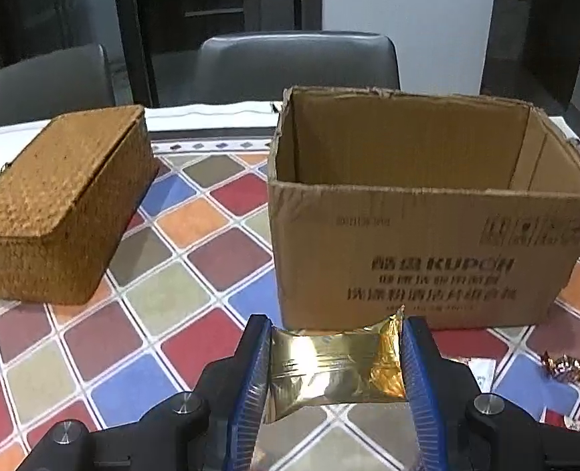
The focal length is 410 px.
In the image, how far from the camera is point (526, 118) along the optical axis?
32.4cm

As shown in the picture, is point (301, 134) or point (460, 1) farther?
point (460, 1)

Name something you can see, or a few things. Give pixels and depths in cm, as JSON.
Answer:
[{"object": "closed woven basket", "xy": [61, 203], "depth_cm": 34.0}, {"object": "gold-wrapped candy", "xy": [572, 365], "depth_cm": 26.0}, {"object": "gold foil snack packet", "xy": [335, 367], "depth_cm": 11.0}, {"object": "chequered tablecloth", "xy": [74, 370], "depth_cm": 31.4}, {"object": "open cardboard box", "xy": [429, 230], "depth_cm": 24.4}]

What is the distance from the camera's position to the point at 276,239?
26.4cm

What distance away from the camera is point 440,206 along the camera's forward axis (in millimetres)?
230

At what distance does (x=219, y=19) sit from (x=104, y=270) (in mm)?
3166

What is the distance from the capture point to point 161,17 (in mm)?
2992

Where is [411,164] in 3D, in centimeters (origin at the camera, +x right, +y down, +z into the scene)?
(11.5, -6.8, 37.5)

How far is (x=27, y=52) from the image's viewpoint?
1.474 metres

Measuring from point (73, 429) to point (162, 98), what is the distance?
2740 millimetres

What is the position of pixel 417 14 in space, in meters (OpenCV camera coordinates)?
(0.410, -0.742, 1.187)

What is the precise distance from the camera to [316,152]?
1.239 feet

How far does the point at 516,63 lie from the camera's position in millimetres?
2947

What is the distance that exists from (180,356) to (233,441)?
0.274 m

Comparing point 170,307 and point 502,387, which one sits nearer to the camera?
point 502,387

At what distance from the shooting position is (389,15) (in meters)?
1.200

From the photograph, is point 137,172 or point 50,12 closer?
point 137,172

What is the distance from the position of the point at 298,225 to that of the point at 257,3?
1.503m
